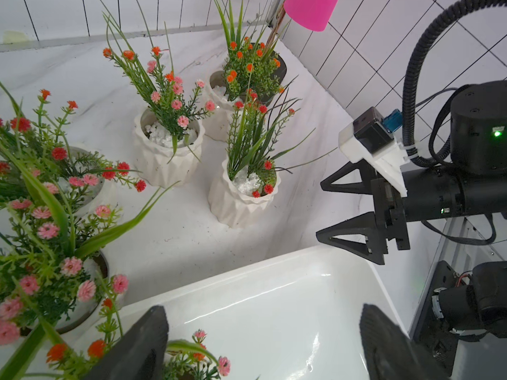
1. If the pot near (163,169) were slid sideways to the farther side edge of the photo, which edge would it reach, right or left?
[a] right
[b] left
a
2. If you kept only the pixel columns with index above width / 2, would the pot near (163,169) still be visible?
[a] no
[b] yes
a
